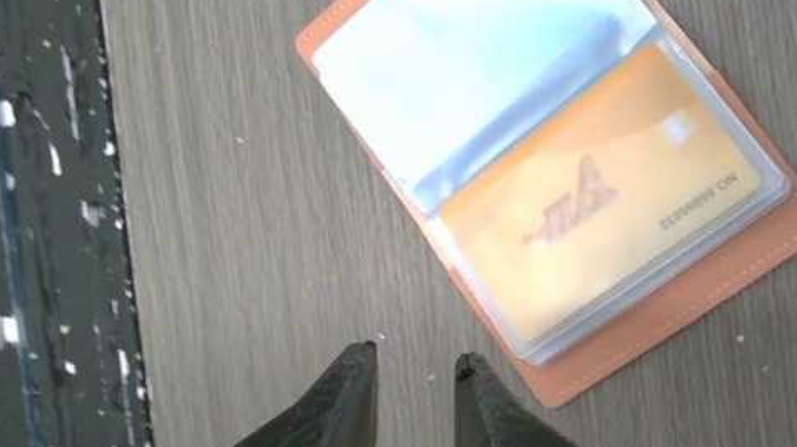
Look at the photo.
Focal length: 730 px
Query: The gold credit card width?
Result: 53 mm
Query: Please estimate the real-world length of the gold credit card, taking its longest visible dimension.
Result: 88 mm
